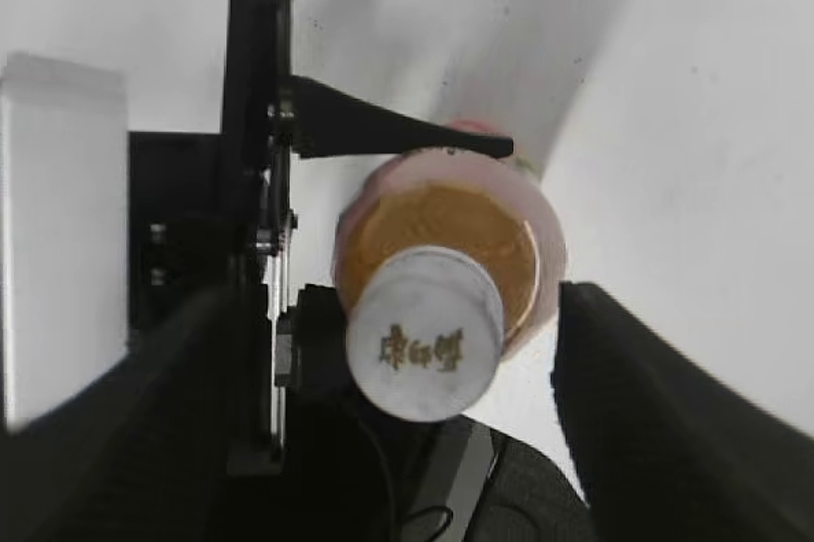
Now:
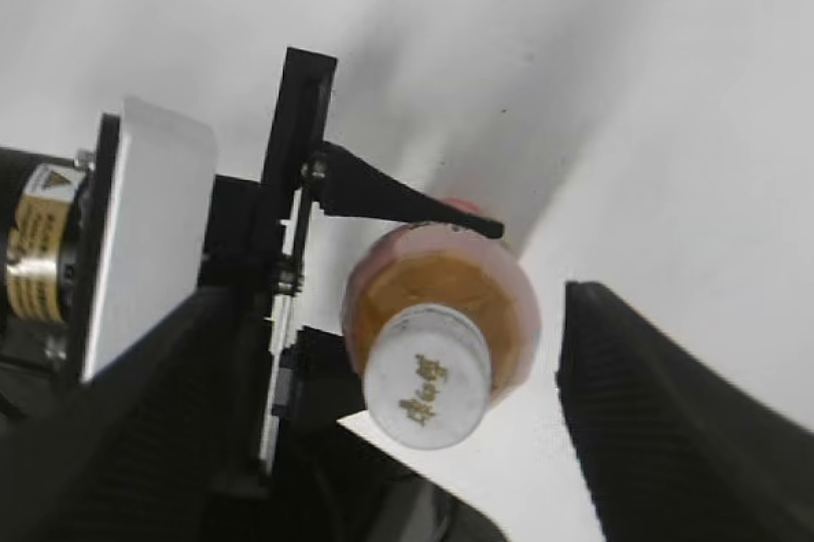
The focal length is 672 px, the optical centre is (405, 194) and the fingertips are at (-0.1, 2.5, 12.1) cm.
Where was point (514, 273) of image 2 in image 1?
[527, 195]
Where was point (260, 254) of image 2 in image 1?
[229, 213]
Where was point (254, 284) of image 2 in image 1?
[227, 247]
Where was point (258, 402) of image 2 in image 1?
[261, 374]
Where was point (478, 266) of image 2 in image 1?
[480, 194]
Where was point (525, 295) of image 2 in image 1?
[542, 219]
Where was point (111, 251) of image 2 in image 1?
[11, 246]
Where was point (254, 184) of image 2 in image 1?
[209, 136]
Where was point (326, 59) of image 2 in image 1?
out of view
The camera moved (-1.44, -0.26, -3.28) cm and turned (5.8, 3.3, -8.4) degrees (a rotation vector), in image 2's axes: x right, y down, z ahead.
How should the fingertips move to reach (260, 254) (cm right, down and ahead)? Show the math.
In image 1: (229, 213)
Lens distortion: small
Without the rotation = (229, 213) rotated by (-5.8, -3.3, 8.4) degrees = (180, 253)
Disparity in x = 180 - 260 = -80 px
Pixels from centre = 180 - 405 = -225 px
Depth = (focal length * move right - pixels from centre * move ahead) / disparity = (672 * (-1.44) - (-225) * (-3.28)) / (-80) = (-967.68 - 738) / (-80) = -1705.68 / (-80) = 21.3 cm
Right of the camera = (x - centre x) * depth / focal length = (260 - 405) * 21.3 / 672 = -4.6 cm
Down from the camera = (y - centre y) * depth / focal length = (254 - 194) * 21.3 / 672 = 1.9 cm
Offset = (right, down, depth) - fingertips = (-4.6, 1.9, 21.3) - (-0.1, 2.5, 12.1) = (-4.5, -0.6, 9.2) cm
If I closed now, would that point be between the fingertips? no
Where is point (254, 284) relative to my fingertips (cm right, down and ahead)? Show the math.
In image 1: (227, 247)
Lens distortion: small
Without the rotation = (227, 247) rotated by (-5.8, -3.3, 8.4) degrees = (172, 287)
Disparity in x = 172 - 254 = -82 px
Pixels from centre = 172 - 405 = -233 px
Depth = (focal length * move right - pixels from centre * move ahead) / disparity = (672 * (-1.44) - (-233) * (-3.28)) / (-82) = (-967.68 - 764.24) / (-82) = -1731.92 / (-82) = 21.1 cm
Right of the camera = (x - centre x) * depth / focal length = (254 - 405) * 21.1 / 672 = -4.7 cm
Down from the camera = (y - centre y) * depth / focal length = (284 - 194) * 21.1 / 672 = 2.8 cm
Offset = (right, down, depth) - fingertips = (-4.7, 2.8, 21.1) - (-0.1, 2.5, 12.1) = (-4.6, 0.3, 9.0) cm
If I closed now, would that point be between the fingertips? no
